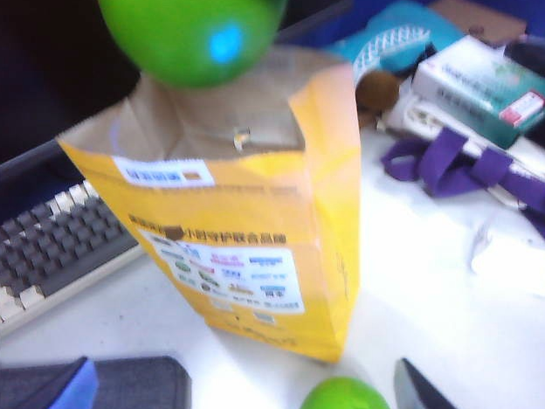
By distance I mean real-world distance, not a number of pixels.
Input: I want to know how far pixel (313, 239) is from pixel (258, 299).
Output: Approx. 10 cm.
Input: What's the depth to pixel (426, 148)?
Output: Approx. 51 cm.
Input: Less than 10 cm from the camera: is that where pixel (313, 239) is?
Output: No.
